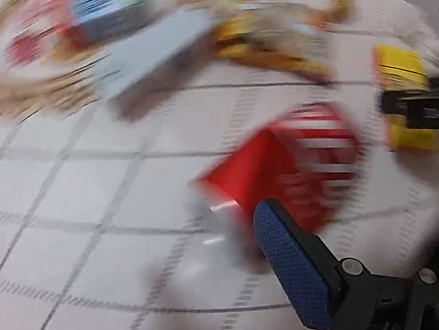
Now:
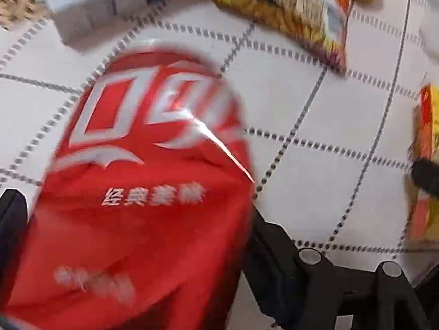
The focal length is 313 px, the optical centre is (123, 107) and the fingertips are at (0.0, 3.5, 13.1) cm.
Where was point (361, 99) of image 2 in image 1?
[346, 101]
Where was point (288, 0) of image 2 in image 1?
[279, 46]
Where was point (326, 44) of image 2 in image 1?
[312, 67]
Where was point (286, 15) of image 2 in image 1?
[278, 56]
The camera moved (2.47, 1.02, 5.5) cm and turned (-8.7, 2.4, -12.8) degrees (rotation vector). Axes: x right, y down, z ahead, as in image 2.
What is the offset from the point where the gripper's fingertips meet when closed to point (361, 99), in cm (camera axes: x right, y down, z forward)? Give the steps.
Match in image 1: (346, 101)
Lens distortion: too large to triangulate
Estimated depth ≈ 16.0 cm
Right of the camera ≈ 15.5 cm
Down from the camera ≈ -0.5 cm
From the fingertips = (right, down, depth) - fingertips = (15.5, -0.5, 16.0) - (0.0, 3.5, 13.1) = (15.5, -4.0, 2.9) cm
Is that point where the fingertips would close? no
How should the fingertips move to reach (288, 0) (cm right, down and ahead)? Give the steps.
Match in image 1: (279, 46)
Lens distortion: too large to triangulate
Estimated depth ≈ 17.1 cm
Right of the camera ≈ 10.5 cm
Down from the camera ≈ -6.8 cm
From the fingertips = (right, down, depth) - fingertips = (10.5, -6.8, 17.1) - (0.0, 3.5, 13.1) = (10.5, -10.3, 4.0) cm
Is that point where the fingertips would close? no
